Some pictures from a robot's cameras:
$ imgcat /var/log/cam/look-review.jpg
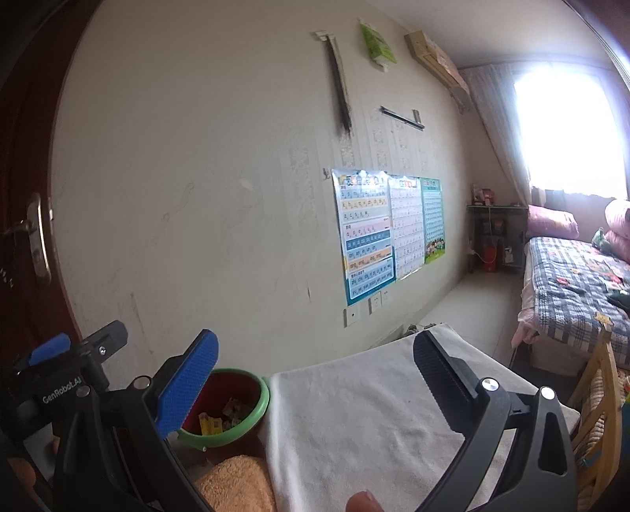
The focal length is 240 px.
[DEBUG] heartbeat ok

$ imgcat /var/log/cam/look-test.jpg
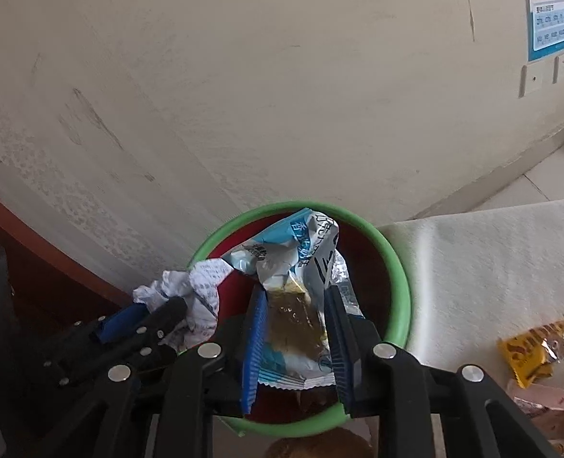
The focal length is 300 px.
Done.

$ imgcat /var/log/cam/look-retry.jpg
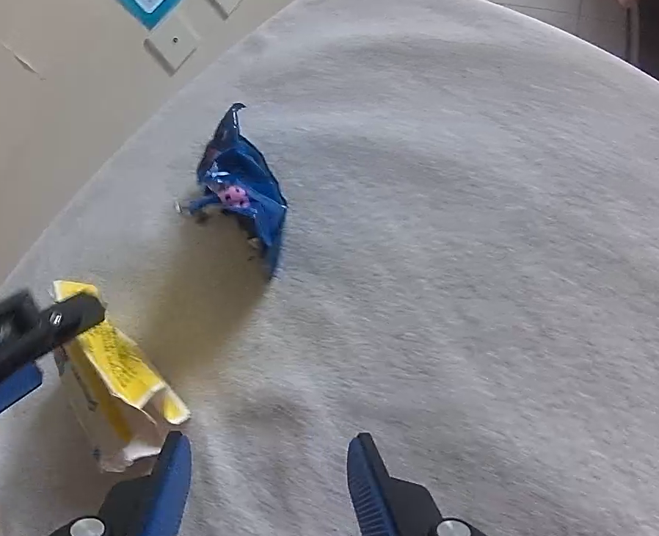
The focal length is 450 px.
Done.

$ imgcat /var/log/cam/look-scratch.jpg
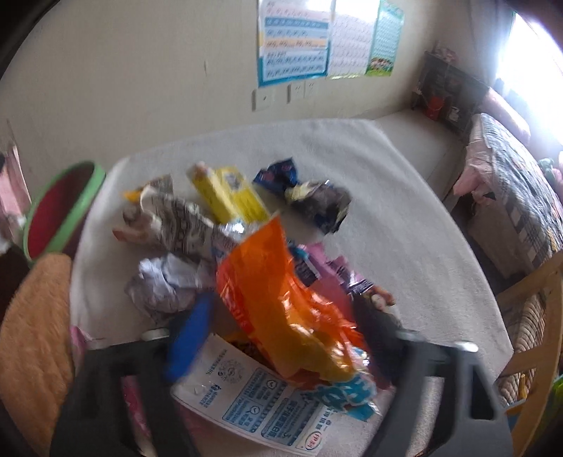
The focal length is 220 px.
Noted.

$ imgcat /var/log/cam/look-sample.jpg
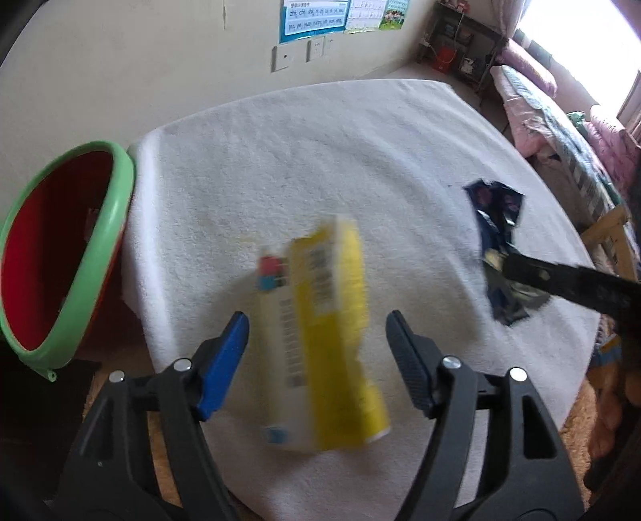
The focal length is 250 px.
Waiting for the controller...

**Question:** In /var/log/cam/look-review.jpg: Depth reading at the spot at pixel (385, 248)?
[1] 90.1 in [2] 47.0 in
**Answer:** 2

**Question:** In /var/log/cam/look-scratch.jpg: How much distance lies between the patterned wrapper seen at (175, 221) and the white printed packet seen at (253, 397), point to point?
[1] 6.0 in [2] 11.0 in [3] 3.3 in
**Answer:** 1

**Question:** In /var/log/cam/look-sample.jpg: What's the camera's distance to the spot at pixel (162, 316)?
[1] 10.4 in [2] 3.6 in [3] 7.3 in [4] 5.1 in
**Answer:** 4

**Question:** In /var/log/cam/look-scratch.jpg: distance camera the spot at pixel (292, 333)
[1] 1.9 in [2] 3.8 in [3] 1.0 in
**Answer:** 2

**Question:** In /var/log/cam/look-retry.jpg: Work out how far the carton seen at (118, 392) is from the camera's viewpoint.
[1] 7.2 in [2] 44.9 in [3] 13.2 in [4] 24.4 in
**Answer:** 1

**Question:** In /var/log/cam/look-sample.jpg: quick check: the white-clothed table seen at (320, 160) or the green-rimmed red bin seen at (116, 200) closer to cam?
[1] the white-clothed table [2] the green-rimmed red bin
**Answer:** 2

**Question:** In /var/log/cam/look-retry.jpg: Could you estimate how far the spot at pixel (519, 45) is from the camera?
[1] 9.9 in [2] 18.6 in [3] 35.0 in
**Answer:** 1

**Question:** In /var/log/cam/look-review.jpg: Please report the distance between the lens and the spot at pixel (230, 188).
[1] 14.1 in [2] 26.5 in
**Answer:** 2

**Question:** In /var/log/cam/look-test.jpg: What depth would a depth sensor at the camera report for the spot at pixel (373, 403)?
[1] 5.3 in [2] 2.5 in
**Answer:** 2

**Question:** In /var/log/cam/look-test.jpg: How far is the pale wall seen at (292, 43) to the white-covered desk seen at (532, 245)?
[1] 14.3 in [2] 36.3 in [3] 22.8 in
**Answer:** 1

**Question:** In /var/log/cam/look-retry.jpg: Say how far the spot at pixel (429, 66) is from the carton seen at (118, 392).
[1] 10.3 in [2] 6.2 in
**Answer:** 1

